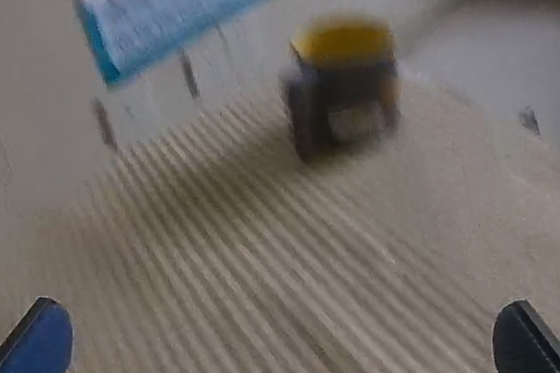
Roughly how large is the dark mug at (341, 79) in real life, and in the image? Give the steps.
Actual span ≈ 11.2 cm
Opposite edges: (330, 18), (353, 145)
Span in pixels = √((353 - 330)² + (145 - 18)²) = 129 px
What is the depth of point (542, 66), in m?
1.371
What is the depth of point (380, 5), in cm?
130.7
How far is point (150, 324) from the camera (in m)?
0.308
